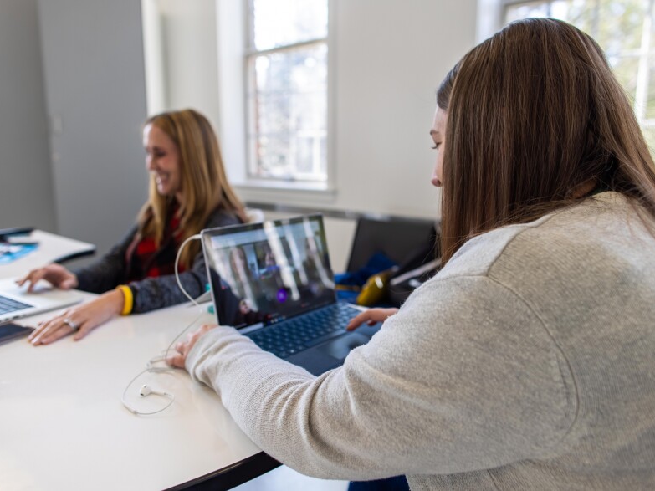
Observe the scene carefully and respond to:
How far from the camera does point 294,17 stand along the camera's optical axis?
10.8 feet

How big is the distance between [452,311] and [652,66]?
220 cm

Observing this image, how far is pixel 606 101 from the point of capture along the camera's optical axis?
61cm

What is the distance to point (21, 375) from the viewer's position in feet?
2.84

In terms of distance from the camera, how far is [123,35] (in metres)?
3.32

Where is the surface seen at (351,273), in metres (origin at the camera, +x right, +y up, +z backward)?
(0.12, -0.14, -2.47)

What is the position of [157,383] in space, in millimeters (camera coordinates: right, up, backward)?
(-283, -230, -825)

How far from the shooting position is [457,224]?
2.20 ft

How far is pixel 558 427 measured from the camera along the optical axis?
0.46 metres

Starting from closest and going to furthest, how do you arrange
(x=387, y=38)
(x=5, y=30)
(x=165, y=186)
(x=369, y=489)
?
(x=369, y=489)
(x=165, y=186)
(x=387, y=38)
(x=5, y=30)

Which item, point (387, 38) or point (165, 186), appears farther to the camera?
point (387, 38)

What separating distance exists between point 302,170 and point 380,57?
1.02m

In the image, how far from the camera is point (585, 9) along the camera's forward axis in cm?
219

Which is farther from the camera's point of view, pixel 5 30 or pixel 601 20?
pixel 5 30

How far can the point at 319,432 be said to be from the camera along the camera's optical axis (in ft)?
1.82

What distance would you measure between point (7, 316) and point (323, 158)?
236cm

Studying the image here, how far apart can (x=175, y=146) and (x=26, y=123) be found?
229 centimetres

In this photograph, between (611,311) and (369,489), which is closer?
(611,311)

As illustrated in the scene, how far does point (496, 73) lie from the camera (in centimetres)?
61

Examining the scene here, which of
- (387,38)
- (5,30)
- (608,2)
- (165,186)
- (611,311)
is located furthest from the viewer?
(5,30)

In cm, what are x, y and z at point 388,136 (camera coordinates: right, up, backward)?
(33, 59, -266)

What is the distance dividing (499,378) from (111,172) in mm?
3362

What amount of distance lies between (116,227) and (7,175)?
0.77m
